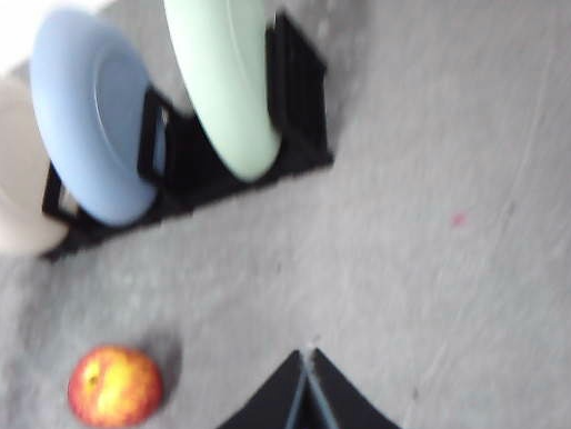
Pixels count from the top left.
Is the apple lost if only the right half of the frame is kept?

yes

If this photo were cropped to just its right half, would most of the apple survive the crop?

no

